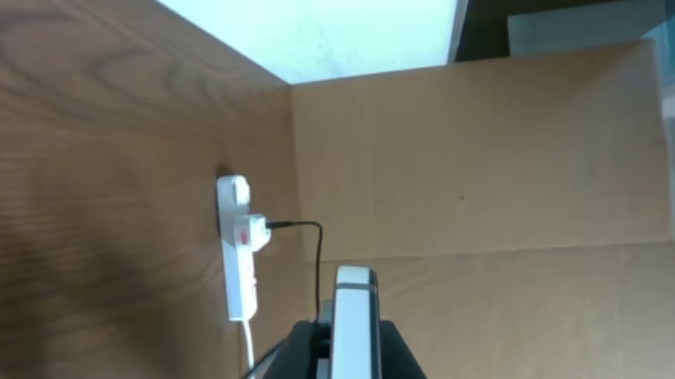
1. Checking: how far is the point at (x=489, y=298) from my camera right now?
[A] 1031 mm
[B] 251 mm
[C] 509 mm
A
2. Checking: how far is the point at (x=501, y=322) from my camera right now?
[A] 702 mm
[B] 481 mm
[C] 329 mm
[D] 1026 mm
D
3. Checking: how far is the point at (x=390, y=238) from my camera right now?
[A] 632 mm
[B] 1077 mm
B
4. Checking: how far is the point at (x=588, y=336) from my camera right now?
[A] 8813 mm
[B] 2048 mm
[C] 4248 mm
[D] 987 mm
D
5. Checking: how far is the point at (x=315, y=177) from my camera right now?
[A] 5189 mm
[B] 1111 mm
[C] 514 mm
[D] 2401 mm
B
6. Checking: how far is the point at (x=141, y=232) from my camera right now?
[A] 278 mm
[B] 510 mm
B
